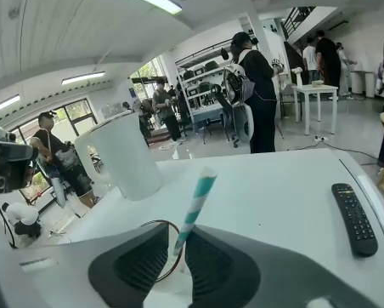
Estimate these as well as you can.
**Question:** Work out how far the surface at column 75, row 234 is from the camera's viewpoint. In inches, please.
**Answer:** 10.2 inches

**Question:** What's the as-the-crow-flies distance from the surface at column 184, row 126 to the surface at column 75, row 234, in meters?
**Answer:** 3.570 meters

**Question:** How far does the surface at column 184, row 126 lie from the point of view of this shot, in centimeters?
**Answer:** 367.2 centimeters

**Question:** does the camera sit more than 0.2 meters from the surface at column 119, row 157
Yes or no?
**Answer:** yes

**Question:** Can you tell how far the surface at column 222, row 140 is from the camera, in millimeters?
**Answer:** 2558 millimeters

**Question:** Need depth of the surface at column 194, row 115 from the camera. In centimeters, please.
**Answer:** 245.2 centimeters

